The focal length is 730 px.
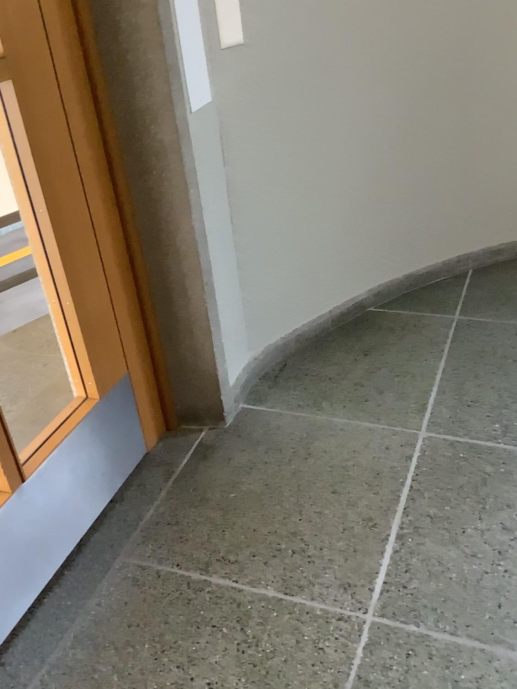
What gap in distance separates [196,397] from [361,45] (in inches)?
51.4

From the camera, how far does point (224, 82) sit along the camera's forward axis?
6.96 feet

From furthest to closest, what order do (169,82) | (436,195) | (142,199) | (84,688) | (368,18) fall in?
(436,195)
(368,18)
(142,199)
(169,82)
(84,688)

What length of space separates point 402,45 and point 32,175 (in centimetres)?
148

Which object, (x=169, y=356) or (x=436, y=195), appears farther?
(x=436, y=195)

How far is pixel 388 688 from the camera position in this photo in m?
1.55

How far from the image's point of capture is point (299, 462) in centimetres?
219

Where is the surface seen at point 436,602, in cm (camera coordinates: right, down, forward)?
(42, 61, 171)

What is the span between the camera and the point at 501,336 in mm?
2659

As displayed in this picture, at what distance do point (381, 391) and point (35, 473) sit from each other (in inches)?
45.8

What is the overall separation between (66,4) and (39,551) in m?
1.33

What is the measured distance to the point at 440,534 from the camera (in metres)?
1.89

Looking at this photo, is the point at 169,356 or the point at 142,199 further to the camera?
the point at 169,356

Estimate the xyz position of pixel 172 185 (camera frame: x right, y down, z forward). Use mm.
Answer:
(-231, -429, 1957)

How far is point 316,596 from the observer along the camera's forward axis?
1767mm

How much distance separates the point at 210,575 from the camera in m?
1.86

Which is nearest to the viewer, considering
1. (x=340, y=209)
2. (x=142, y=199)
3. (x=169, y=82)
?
(x=169, y=82)

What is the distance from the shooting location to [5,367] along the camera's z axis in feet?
8.87

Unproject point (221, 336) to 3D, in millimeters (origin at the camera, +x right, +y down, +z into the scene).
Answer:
(-119, -26, 2299)

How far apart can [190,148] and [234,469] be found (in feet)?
3.11

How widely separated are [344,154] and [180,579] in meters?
1.54

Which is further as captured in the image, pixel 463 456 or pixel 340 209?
pixel 340 209

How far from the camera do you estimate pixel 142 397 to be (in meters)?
2.25
